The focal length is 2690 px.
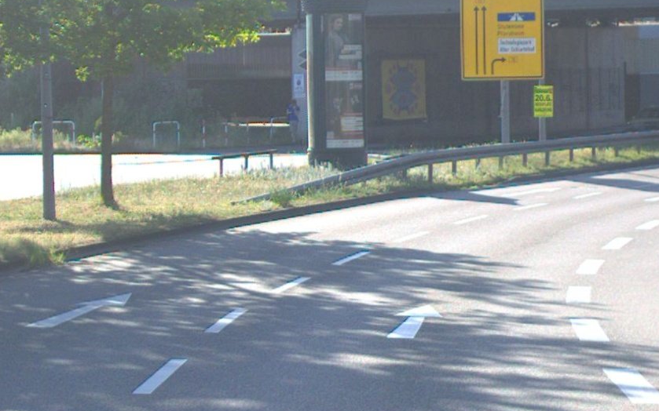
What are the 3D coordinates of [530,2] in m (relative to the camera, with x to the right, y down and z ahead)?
(5.70, -5.72, 76.26)

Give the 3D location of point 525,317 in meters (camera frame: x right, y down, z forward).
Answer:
(1.90, 1.08, 26.08)

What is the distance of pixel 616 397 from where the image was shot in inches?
709

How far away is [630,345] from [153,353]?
4.45 metres

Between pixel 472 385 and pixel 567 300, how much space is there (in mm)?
10246

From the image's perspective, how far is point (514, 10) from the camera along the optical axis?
76453mm

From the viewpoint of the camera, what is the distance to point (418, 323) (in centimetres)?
2486

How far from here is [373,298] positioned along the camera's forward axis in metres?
28.6

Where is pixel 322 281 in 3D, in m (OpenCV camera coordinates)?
(-0.08, 0.88, 31.25)

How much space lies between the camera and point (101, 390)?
58.0 ft

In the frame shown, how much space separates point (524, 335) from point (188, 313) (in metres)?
3.37

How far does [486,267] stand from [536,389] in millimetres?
16694

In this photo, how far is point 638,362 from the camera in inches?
820

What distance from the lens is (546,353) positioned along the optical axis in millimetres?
21621

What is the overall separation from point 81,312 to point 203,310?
4.19 ft

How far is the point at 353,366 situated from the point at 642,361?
243 cm

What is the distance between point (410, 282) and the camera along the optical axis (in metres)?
31.7

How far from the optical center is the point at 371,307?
27074 millimetres
